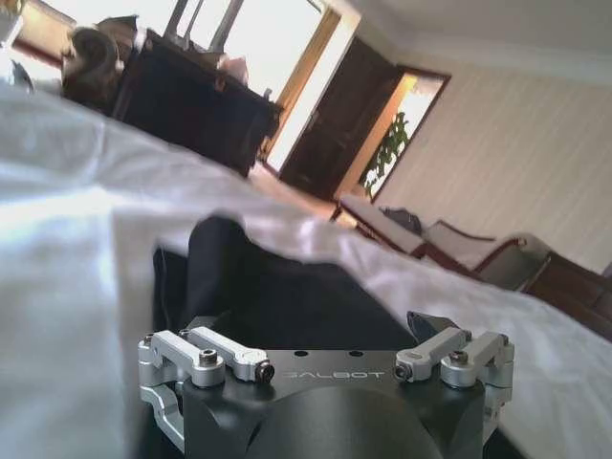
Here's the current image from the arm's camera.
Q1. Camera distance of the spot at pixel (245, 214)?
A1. 1.5 ft

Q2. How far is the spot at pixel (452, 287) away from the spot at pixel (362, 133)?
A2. 15.1 ft

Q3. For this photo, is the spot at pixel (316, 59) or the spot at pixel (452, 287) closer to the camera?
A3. The spot at pixel (452, 287)

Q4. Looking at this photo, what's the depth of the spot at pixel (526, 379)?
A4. 1.3 ft

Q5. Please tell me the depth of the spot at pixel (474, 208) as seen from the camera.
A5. 11.9 ft

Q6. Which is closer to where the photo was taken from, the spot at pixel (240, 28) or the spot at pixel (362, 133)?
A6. The spot at pixel (240, 28)

